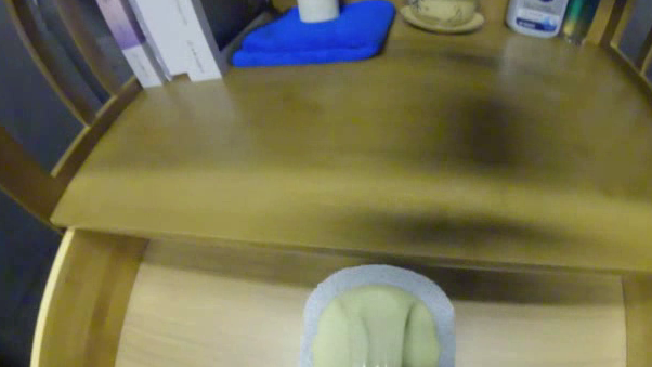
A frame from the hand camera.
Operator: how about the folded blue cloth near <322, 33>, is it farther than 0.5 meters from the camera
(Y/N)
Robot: N
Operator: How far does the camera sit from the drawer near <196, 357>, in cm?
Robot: approx. 24.7 centimeters
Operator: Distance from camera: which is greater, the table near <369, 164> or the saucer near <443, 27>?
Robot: the saucer
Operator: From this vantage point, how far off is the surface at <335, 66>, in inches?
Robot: approx. 11.7 inches
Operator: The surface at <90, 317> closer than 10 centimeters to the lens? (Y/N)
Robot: N
